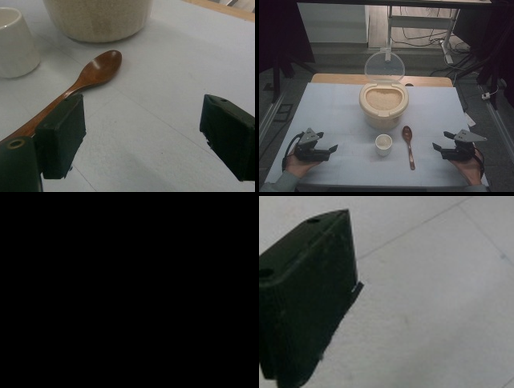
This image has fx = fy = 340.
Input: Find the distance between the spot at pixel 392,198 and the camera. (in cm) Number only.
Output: 19.5
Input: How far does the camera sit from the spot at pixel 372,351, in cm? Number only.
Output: 15.8
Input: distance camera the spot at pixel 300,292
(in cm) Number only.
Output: 8.0
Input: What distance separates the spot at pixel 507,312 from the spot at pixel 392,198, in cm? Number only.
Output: 9.3
